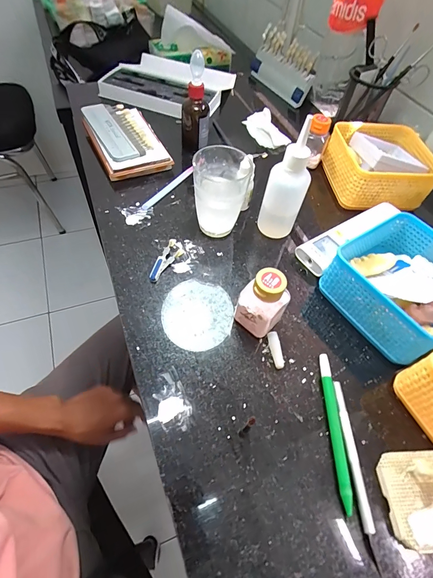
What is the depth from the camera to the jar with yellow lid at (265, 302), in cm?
31.1
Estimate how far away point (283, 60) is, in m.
0.626
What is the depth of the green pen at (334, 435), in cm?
28.0
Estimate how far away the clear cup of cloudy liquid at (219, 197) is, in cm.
38.6
